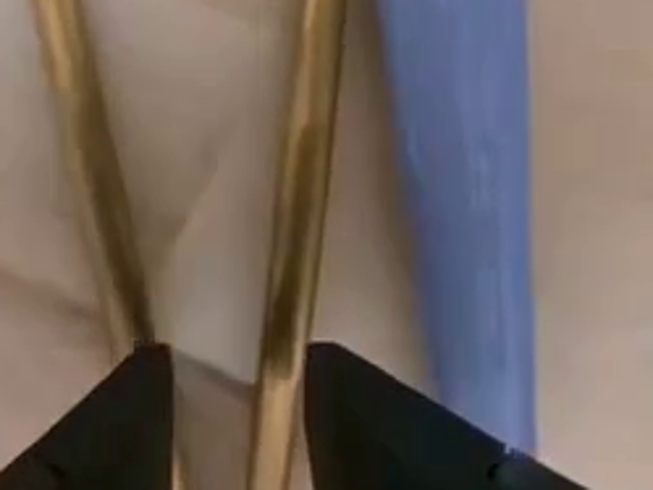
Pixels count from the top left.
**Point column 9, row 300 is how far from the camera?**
Roughly 4.5 inches.

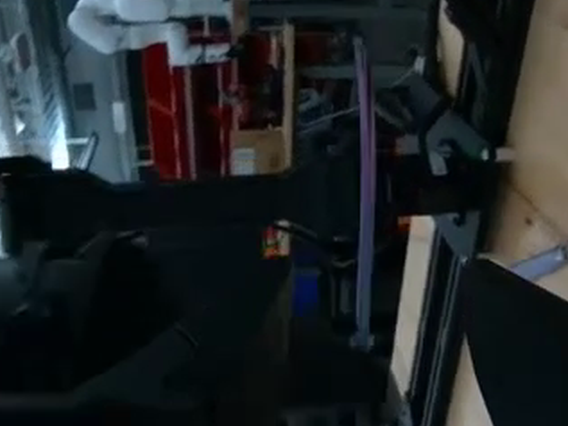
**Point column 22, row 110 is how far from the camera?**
Roughly 183.9 inches.

